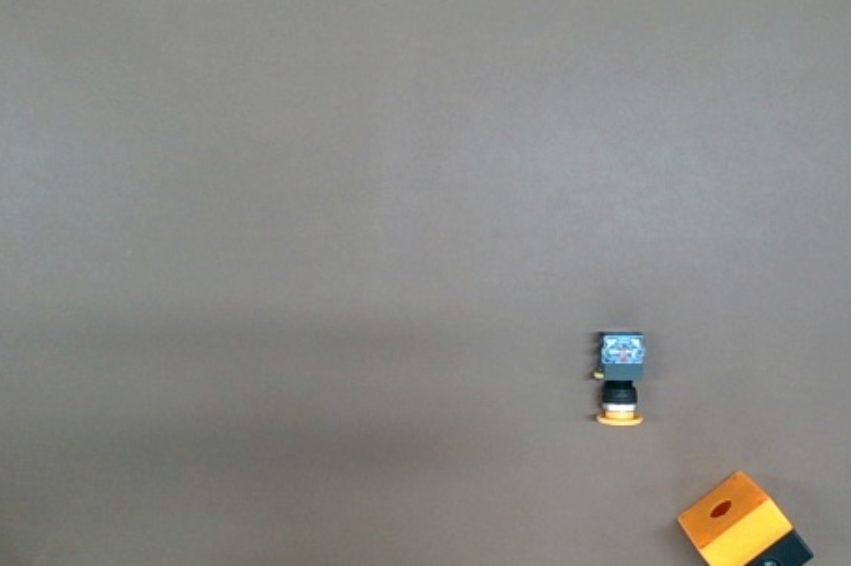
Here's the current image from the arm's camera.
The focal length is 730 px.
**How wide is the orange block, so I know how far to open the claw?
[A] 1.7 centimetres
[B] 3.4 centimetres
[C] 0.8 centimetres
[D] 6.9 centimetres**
[D]

